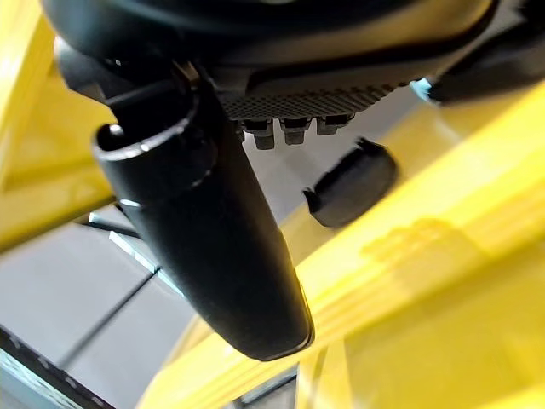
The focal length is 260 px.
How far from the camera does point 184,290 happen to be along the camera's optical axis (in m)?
0.07

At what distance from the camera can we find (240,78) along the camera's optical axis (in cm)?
5.4

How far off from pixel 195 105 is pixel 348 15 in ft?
0.10

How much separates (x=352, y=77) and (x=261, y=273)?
54 millimetres

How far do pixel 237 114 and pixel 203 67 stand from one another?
0.078ft

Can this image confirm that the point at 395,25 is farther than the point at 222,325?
No

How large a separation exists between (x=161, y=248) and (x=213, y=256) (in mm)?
13

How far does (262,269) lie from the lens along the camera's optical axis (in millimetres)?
74

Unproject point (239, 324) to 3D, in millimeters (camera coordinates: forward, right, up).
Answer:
(80, -10, -35)

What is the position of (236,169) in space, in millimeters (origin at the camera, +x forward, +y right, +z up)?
(61, -8, 10)

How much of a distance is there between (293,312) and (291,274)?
14 mm

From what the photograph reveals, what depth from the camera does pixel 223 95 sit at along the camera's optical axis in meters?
0.06

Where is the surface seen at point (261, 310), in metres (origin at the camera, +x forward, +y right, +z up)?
(0.080, -0.003, -0.031)

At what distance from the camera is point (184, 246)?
0.06 metres

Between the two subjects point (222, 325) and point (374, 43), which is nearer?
point (374, 43)

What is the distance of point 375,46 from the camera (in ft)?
0.15

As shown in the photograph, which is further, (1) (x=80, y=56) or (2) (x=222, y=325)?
(2) (x=222, y=325)

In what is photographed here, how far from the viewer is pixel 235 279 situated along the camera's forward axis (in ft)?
0.23

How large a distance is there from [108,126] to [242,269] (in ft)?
0.15

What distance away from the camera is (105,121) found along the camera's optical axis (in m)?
0.32

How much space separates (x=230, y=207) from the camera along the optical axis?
2.42 inches
